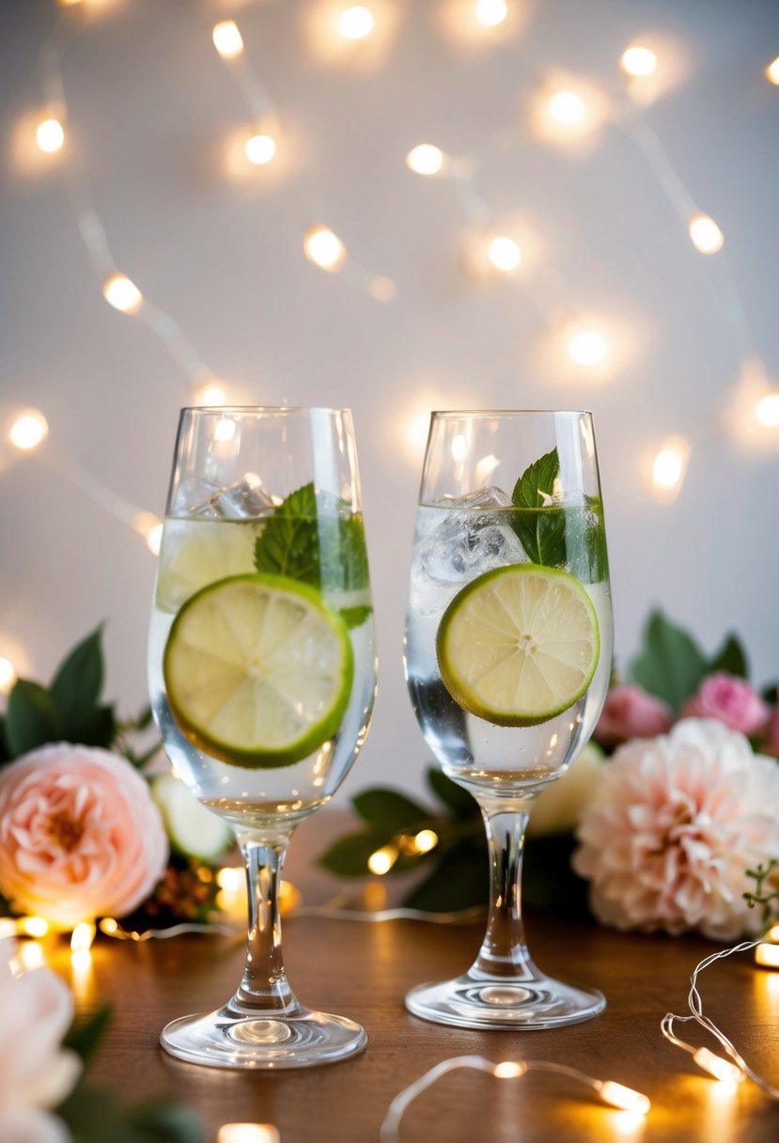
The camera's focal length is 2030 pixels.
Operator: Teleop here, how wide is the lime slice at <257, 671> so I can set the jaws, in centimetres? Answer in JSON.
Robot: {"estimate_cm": 5.3}
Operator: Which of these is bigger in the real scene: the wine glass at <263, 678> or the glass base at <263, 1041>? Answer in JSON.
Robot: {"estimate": "wine glass"}
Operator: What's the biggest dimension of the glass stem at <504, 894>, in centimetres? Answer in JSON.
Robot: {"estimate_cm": 5.6}
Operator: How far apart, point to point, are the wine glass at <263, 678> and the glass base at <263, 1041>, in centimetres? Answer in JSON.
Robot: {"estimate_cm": 10.4}
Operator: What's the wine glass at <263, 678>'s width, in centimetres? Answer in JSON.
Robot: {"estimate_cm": 6.3}
